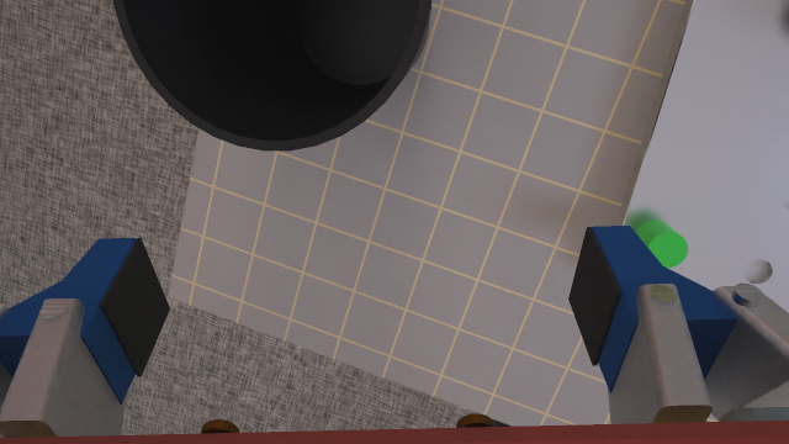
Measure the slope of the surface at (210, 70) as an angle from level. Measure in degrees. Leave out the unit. 83
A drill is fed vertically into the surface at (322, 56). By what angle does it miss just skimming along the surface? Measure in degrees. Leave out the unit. 90
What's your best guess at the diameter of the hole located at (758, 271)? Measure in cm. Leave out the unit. 1
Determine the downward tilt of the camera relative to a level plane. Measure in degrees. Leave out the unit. 72
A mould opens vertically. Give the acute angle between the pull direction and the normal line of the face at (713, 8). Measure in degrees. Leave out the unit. 0
